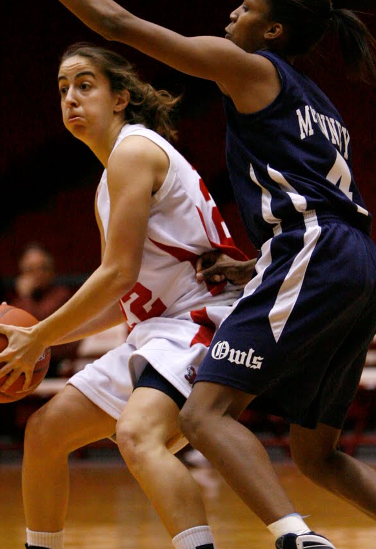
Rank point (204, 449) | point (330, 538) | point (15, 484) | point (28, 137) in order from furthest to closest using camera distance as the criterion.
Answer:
point (28, 137) → point (15, 484) → point (330, 538) → point (204, 449)

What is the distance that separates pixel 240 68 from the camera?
19.3ft

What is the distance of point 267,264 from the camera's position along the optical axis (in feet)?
19.6

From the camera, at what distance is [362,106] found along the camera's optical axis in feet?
99.0

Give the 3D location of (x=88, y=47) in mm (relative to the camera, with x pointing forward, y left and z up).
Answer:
(6844, 273, 624)

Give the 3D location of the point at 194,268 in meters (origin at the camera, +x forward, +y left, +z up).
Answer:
(6.62, -0.02, 0.02)

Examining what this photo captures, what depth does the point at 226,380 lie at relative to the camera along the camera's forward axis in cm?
575

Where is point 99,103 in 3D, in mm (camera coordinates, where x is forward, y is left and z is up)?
(6684, 237, 460)

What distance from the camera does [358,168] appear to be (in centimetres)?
2919

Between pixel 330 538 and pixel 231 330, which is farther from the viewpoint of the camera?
pixel 330 538

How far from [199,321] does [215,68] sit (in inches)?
36.8

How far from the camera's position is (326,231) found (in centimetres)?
593

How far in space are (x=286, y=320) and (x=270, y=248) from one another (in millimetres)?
249

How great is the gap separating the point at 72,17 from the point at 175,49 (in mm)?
28176

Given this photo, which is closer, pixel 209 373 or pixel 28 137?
pixel 209 373

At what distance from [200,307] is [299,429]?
46cm

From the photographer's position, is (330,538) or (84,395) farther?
(330,538)

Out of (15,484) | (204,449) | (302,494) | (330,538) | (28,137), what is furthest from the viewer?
(28,137)

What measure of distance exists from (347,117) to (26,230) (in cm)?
427

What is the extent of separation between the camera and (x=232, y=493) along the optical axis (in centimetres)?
1472

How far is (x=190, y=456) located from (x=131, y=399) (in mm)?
13679

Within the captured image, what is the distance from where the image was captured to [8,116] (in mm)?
32892

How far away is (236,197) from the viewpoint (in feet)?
20.5
